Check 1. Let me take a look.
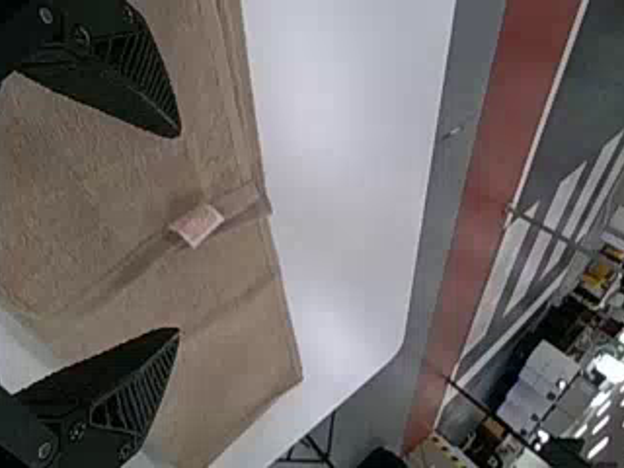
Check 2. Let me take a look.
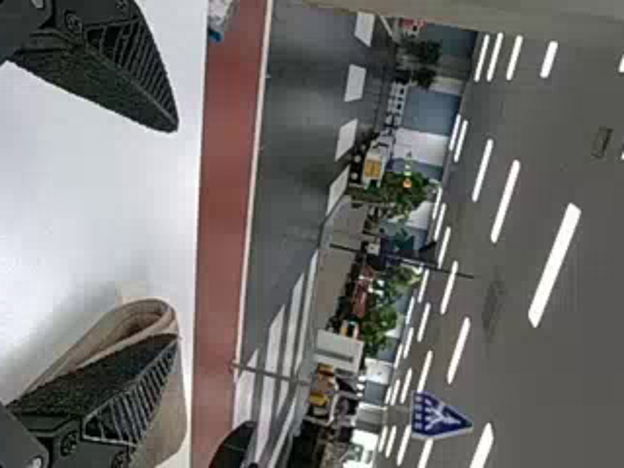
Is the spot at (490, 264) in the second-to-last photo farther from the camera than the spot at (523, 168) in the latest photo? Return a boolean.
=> false
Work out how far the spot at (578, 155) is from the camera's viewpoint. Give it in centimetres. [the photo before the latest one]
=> 392
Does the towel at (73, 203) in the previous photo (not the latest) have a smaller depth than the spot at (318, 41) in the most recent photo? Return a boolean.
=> true
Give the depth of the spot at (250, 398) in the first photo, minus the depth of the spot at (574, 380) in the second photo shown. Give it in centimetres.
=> -269
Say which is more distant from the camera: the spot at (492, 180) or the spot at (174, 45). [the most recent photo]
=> spot at (492, 180)
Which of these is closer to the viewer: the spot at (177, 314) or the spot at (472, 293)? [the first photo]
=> spot at (177, 314)
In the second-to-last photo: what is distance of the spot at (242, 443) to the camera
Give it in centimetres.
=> 55
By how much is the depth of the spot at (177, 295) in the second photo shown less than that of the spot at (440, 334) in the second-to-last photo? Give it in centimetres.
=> 342
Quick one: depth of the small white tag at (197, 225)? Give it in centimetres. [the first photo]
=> 30
